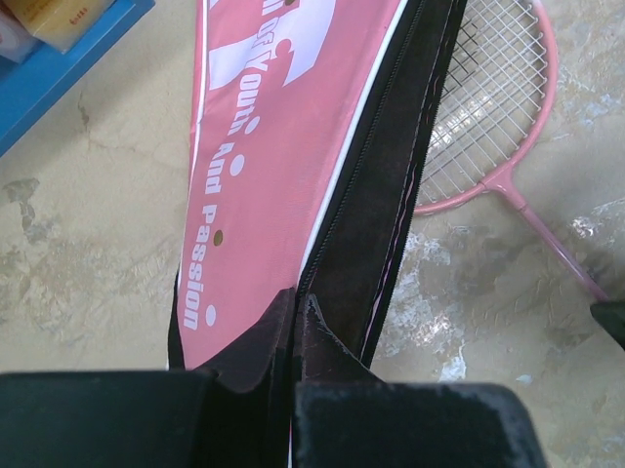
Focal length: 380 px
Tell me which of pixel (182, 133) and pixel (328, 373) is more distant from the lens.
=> pixel (182, 133)
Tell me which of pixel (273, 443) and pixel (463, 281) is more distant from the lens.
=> pixel (463, 281)
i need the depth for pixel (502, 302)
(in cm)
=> 26.1 centimeters
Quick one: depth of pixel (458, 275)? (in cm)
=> 26.5 centimeters
